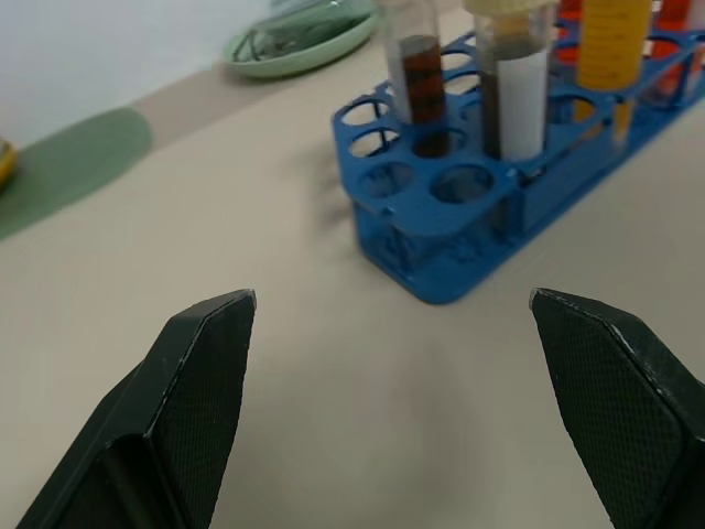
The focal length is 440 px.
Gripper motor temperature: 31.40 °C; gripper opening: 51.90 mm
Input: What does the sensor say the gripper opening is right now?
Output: The gripper opening reads 51.90 mm.
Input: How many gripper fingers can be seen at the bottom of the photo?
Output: Two
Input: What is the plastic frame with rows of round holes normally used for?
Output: Holding test tubes upright
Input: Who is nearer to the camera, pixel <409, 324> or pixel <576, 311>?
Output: pixel <576, 311>
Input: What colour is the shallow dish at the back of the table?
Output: Light green
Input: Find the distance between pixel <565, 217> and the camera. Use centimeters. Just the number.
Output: 21.7
